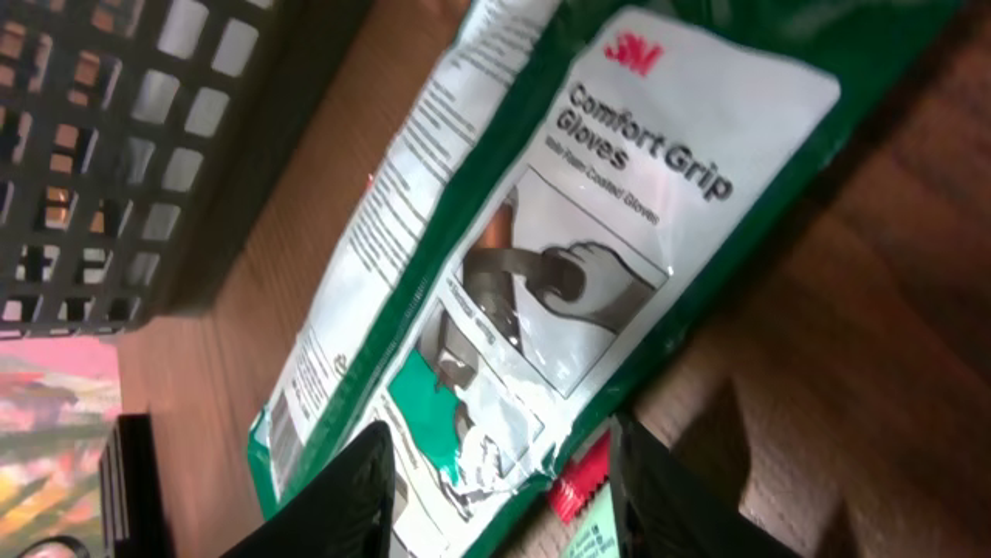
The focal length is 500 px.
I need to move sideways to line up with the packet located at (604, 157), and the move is 2.7 centimeters to the right.
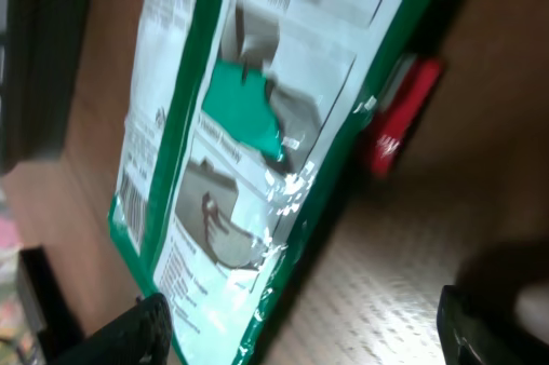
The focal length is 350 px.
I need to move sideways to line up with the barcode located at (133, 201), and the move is 8.7 centimeters to the left.
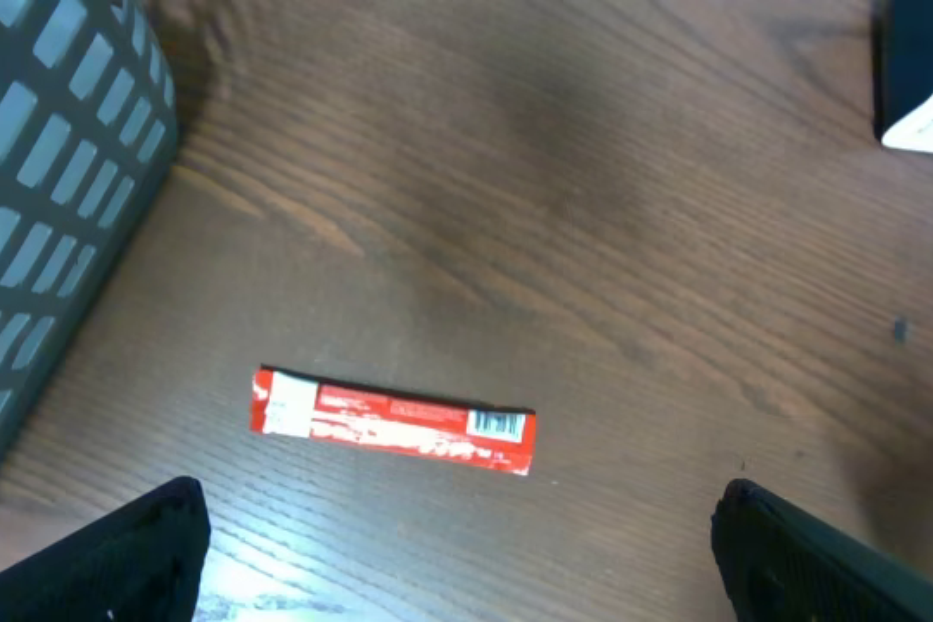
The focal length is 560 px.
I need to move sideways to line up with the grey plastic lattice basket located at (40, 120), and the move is 14.5 centimeters to the left.
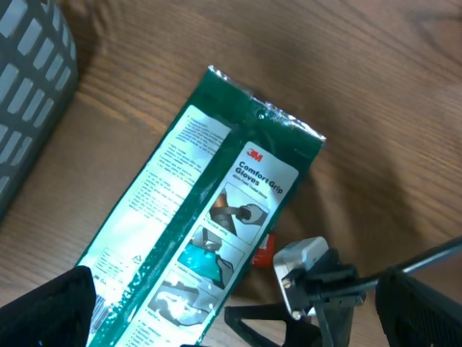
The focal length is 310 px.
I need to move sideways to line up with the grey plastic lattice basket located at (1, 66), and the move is 14.5 centimeters to the left.
